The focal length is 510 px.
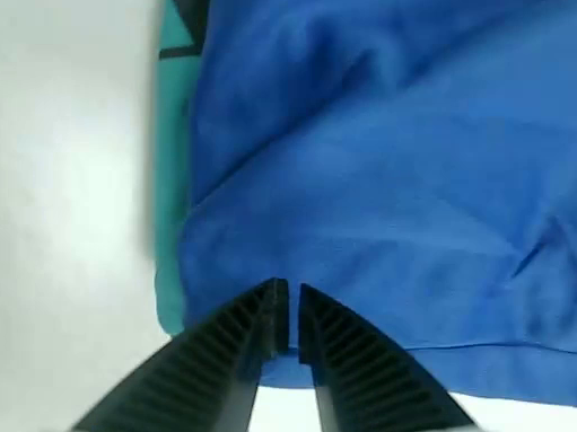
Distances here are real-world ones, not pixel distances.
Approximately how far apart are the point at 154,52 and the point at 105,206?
2.22 inches

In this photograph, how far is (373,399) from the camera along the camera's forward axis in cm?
8.9

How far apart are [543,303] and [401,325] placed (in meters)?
0.055

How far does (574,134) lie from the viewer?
0.165 m

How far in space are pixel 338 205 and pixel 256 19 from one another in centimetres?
5.9

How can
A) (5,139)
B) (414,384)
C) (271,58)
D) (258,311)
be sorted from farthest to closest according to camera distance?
(5,139) > (271,58) > (258,311) > (414,384)

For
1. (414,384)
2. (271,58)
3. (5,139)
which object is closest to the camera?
(414,384)

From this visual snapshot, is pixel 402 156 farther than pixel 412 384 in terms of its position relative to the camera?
Yes

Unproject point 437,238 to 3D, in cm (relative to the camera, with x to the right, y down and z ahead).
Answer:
(5.0, 0.8, 16.9)

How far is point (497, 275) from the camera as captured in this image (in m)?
0.177

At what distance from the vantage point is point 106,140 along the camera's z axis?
0.176 meters

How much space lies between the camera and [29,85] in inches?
6.76

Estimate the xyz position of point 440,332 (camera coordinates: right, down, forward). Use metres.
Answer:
(0.054, 0.042, 0.178)

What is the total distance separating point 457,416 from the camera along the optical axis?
0.274 ft

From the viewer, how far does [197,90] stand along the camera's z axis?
15.1cm

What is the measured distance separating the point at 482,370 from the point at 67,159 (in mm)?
166

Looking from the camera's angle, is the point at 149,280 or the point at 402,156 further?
the point at 149,280

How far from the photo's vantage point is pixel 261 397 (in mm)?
207

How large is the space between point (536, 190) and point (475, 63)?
50 mm

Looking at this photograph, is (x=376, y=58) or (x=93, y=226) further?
(x=93, y=226)

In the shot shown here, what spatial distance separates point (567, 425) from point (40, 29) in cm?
25.2

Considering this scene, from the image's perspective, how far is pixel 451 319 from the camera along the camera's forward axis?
178 millimetres

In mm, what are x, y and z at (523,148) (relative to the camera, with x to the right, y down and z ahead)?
(78, -22, 166)
